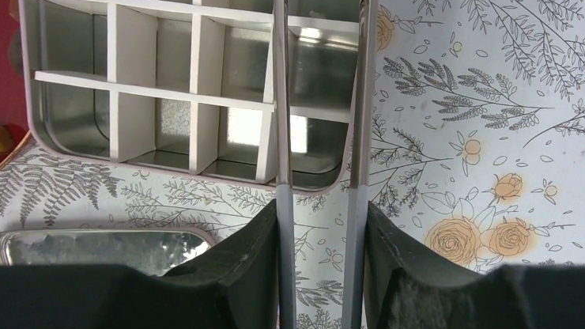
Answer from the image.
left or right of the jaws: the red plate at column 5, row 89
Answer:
Left.
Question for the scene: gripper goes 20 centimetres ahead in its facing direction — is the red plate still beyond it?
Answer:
no
